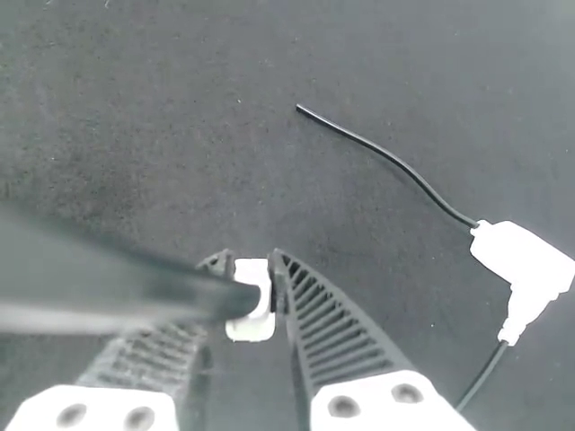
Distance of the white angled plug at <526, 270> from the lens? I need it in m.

0.227 m

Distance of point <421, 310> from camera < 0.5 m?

Yes

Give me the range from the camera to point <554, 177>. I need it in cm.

27.0 cm

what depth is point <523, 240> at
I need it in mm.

228 mm

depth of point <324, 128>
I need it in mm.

248 mm

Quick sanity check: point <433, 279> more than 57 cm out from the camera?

No

